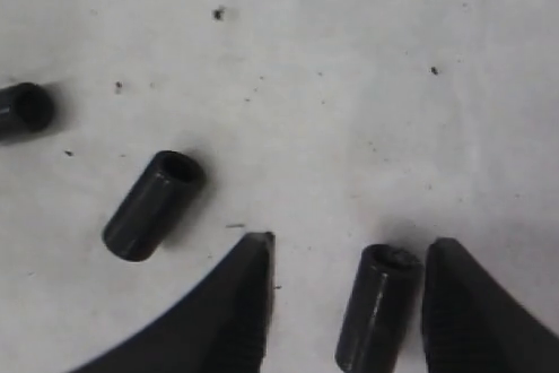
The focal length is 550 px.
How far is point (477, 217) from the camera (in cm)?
15.3
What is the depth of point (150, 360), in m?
0.070
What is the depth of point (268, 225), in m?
0.176
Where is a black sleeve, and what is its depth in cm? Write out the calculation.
Position in the image: (377, 314)
Endpoints: (348, 305), (408, 322)
Apparent size = sqrt((408 - 348)**2 + (322 - 305)**2) = 62 px
Physical size ~ 1.7 cm
Distance from the camera = focal length * physical size / apparent size = 550 * 1.7 / 62 = 15.1 cm
